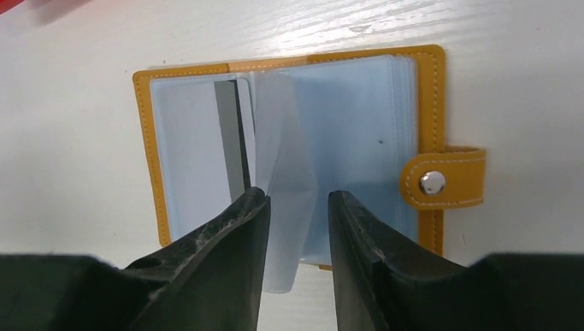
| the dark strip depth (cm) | 19 |
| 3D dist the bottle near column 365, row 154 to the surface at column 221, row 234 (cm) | no bottle visible |
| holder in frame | yes |
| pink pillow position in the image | not found |
